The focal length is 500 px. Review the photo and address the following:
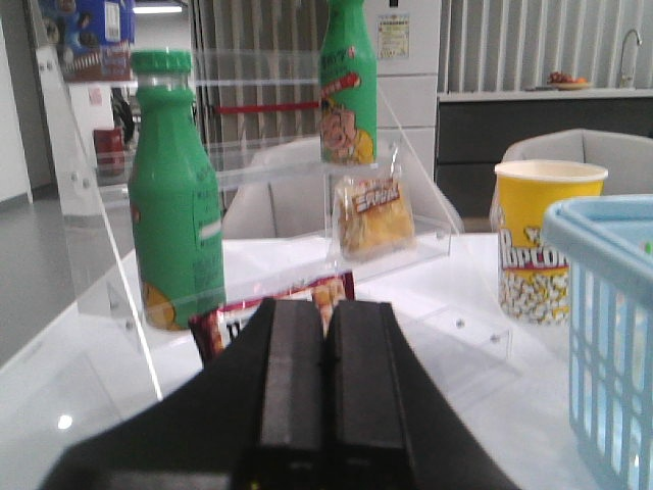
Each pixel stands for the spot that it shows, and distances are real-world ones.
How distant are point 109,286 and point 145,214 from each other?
3.28 inches

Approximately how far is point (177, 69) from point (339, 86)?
8.54 inches

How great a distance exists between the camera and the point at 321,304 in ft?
1.321

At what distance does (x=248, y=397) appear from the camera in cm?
7.8

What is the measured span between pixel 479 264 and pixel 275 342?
2.446 feet

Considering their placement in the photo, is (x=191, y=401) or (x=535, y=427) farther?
(x=535, y=427)

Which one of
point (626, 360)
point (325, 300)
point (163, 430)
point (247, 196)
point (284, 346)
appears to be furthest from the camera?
point (247, 196)

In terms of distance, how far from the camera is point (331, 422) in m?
0.076

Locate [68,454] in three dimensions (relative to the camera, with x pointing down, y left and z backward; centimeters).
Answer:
(2.8, 3.1, -6.1)

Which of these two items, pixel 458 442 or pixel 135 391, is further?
pixel 135 391

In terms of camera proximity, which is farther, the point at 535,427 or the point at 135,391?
the point at 135,391

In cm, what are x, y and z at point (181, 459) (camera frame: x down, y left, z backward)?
(2.9, 1.8, -6.1)

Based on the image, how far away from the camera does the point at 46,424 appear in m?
0.442

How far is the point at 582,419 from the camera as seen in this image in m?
0.382

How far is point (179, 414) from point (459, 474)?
0.039 m

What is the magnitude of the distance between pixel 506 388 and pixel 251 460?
46.6 cm

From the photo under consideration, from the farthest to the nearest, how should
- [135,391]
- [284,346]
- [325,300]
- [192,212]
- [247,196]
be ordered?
[247,196]
[135,391]
[325,300]
[192,212]
[284,346]

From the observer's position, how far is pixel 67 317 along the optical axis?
2.100ft

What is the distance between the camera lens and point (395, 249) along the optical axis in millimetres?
518

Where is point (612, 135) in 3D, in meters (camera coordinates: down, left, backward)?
(-0.195, -0.639, -1.131)

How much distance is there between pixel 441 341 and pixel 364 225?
0.179 m

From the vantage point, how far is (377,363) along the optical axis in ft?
0.294

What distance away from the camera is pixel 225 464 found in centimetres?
6.1
